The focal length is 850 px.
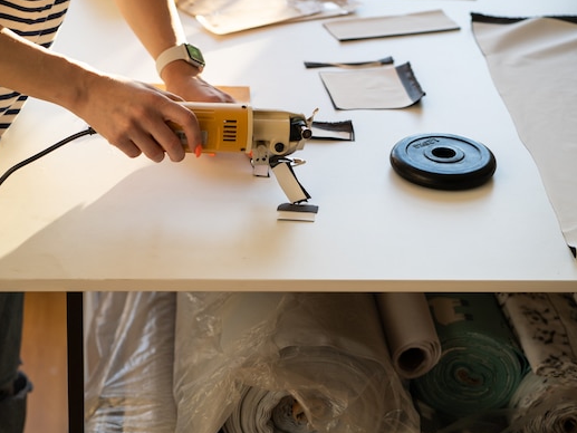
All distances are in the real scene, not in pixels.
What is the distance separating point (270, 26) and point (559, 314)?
799 millimetres

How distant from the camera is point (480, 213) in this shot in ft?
4.02

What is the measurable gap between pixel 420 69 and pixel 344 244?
57 cm

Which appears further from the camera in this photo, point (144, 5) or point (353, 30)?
point (353, 30)

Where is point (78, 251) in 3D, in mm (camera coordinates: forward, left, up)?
(1108, 274, -46)

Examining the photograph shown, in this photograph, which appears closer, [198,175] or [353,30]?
[198,175]

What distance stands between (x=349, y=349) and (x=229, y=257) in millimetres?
360

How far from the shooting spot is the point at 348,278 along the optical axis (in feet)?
3.57

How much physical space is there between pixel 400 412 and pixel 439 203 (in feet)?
1.21

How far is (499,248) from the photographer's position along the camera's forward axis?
116 centimetres

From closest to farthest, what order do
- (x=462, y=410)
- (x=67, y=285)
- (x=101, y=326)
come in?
(x=67, y=285), (x=462, y=410), (x=101, y=326)

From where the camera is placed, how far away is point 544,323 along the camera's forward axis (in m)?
1.49

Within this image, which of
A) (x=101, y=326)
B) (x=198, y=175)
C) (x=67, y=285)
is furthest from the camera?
(x=101, y=326)

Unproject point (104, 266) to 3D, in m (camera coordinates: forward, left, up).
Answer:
(1.09, 0.24, -0.06)

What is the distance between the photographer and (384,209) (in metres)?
1.22

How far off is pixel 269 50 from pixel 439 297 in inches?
22.4

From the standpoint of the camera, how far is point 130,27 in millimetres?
1585

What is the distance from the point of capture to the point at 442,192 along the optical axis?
4.16 ft

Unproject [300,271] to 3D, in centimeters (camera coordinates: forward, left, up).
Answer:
(110, -2, -7)

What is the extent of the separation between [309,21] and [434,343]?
744mm

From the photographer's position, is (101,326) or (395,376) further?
(101,326)

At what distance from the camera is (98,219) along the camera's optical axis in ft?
3.85

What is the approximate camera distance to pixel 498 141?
1.39 meters
